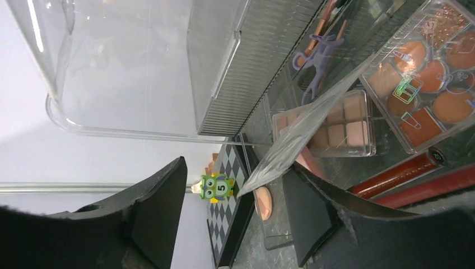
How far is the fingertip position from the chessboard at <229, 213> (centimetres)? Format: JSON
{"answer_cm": 41.4}
